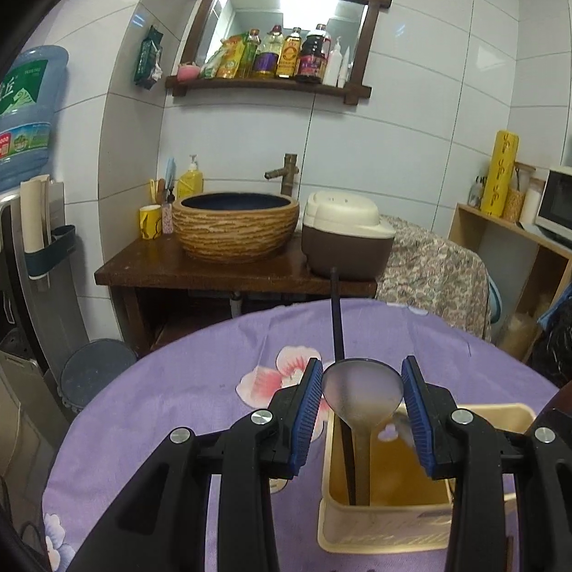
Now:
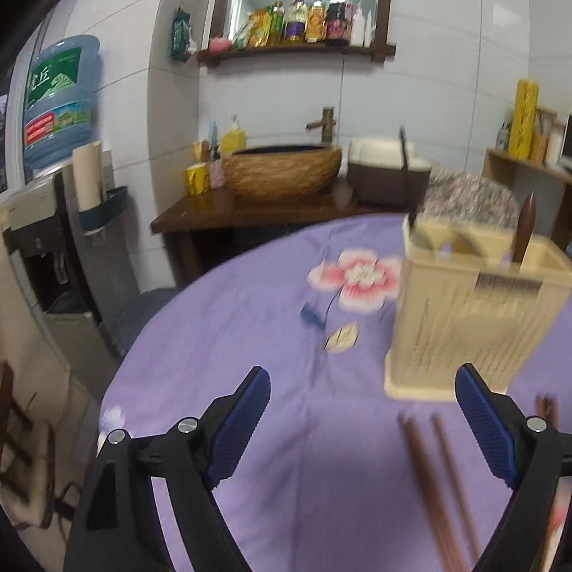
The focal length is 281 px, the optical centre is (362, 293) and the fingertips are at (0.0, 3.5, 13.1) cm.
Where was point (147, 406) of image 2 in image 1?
[82, 522]
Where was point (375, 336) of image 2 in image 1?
[310, 476]
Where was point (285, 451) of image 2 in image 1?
out of view
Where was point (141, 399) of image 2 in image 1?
[76, 512]
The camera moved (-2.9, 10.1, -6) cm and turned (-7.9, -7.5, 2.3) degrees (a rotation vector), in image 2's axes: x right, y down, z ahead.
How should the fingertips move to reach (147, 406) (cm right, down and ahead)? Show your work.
Match in image 1: (82, 522)
Lens distortion: too large to triangulate
Depth ≈ 20.5 cm
Right of the camera ≈ -21.9 cm
Down from the camera ≈ 11.6 cm
Offset = (right, down, depth) - fingertips = (-21.9, 11.6, 20.5) - (0.0, 3.5, 13.1) = (-21.9, 8.1, 7.4) cm
Between the fingers? no
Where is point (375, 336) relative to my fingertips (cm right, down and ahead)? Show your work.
Match in image 1: (310, 476)
Lens distortion: too large to triangulate
Depth ≈ 32.6 cm
Right of the camera = (x - centre x) × depth / focal length = (375 - 362) × 32.6 / 281 = 1.5 cm
Down from the camera = (y - centre y) × depth / focal length = (336 - 293) × 32.6 / 281 = 5.0 cm
Offset = (right, down, depth) - fingertips = (1.5, 5.0, 32.6) - (0.0, 3.5, 13.1) = (1.5, 1.5, 19.5) cm
Between the fingers? no
